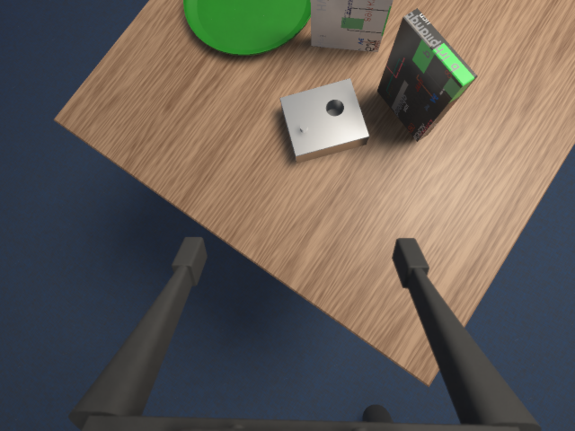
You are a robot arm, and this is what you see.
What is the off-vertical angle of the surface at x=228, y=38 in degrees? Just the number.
90
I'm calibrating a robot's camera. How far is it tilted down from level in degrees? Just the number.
79
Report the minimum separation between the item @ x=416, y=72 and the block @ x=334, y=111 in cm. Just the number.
3
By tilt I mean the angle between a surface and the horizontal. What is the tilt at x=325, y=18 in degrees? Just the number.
90
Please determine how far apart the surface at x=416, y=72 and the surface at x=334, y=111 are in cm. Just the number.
11
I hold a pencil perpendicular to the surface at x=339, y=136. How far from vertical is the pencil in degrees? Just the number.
0
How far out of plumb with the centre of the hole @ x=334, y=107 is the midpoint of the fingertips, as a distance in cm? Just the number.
18
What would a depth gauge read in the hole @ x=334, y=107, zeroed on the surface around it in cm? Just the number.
2
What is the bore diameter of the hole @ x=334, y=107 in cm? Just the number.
2
